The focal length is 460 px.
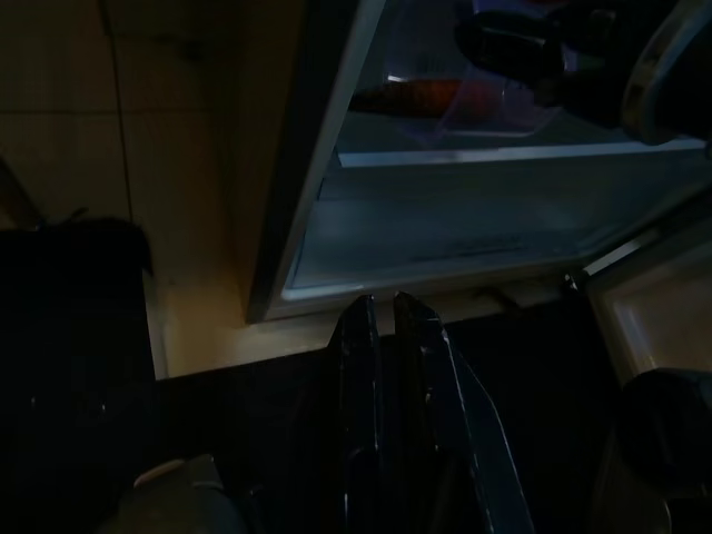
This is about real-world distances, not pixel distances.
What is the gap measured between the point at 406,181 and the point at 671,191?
361 millimetres

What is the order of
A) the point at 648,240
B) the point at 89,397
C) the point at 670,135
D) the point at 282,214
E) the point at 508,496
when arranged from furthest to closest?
the point at 648,240
the point at 89,397
the point at 282,214
the point at 670,135
the point at 508,496

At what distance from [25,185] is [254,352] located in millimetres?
347

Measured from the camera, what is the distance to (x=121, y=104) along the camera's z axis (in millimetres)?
649

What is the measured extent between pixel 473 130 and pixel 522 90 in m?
0.05

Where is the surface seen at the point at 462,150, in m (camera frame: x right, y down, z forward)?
(0.076, -0.087, 0.347)

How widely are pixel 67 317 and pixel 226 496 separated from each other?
0.37 metres

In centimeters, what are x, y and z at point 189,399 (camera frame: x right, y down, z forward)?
(-18.7, 14.7, 49.1)

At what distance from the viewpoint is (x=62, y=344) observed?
1.575ft

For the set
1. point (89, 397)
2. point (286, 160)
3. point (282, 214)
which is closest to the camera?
point (286, 160)

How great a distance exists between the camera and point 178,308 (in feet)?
1.74

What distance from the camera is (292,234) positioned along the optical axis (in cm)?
35.7

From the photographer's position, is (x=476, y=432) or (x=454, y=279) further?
(x=454, y=279)

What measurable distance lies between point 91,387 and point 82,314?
84 mm

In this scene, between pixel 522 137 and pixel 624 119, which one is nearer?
pixel 624 119

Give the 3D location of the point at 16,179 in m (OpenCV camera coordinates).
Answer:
(-0.366, -0.090, 0.475)

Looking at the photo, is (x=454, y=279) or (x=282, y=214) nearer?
(x=282, y=214)

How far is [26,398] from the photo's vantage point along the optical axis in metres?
0.45

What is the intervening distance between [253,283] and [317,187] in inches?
5.98

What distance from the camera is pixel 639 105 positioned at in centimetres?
20.2

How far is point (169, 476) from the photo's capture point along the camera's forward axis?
227 mm

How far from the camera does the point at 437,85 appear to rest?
305 mm

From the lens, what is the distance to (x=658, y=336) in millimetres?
551
